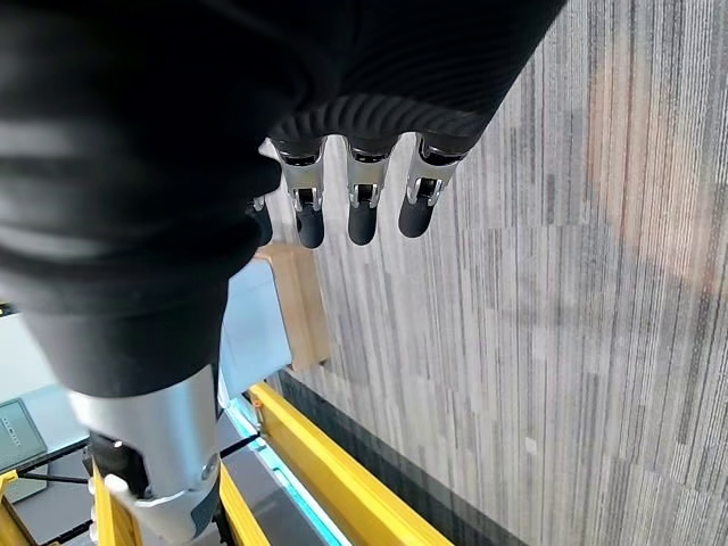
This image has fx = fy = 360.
Prompt: What's the z-distance of the surface at (x=418, y=193) from the camera?
(1) 4.1 inches (2) 5.8 inches (3) 8.2 inches
Response: 2

Prompt: Need depth of the surface at (x=447, y=449) from the camera.
(1) 70.7 inches (2) 33.9 inches
Response: 2

Prompt: which one closer to camera, the surface at (x=332, y=377) or the surface at (x=394, y=432)?
(1) the surface at (x=394, y=432) (2) the surface at (x=332, y=377)
Response: 1

